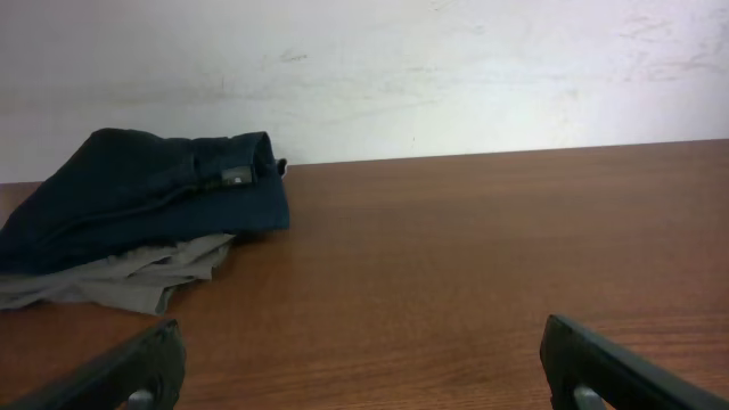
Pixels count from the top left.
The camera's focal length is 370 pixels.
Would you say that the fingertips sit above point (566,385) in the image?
Yes.
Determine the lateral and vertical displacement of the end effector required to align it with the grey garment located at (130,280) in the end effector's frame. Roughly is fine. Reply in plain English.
You'd move 22 centimeters left and 14 centimeters down.
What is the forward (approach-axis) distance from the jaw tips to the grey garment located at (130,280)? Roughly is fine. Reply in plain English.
21 centimeters more.
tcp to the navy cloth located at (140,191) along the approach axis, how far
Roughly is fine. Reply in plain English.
Looks like 27 centimeters.
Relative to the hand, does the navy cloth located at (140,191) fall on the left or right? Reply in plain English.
It's left for the navy cloth located at (140,191).
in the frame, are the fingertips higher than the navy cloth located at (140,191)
No.
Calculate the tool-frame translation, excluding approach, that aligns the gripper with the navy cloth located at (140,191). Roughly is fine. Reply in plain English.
The gripper should go 23 centimeters left and 8 centimeters down.
